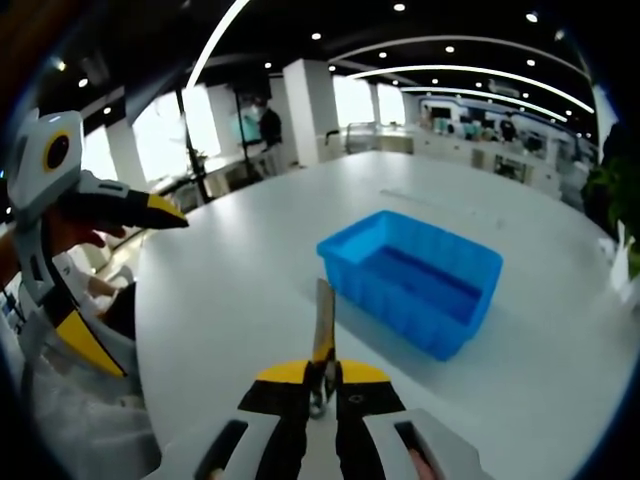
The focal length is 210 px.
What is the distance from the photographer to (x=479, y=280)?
19.1 centimetres

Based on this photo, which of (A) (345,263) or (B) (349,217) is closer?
(A) (345,263)

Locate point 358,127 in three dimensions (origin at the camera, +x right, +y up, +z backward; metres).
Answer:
(0.441, 1.584, -2.240)

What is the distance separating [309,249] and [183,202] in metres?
2.103

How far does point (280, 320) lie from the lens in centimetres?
21.4

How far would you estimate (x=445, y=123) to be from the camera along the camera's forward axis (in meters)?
3.275

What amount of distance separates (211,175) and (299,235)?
1.837 meters

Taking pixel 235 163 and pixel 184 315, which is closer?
pixel 184 315

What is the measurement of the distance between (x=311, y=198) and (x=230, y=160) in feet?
6.952

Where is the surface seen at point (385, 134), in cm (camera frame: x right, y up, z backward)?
(90.7, 175.6, -260.3)

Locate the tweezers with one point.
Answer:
(323, 325)

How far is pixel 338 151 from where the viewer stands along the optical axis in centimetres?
297.0

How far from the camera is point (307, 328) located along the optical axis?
0.663 ft

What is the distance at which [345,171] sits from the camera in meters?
0.701

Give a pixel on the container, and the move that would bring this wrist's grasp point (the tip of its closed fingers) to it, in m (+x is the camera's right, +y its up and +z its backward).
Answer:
(416,276), offset (0.109, 0.037, -0.112)

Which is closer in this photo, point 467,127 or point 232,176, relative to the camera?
point 232,176

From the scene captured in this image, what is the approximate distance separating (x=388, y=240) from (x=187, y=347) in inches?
11.48

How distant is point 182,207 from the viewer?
1806 mm

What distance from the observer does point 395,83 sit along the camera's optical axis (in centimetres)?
381.7
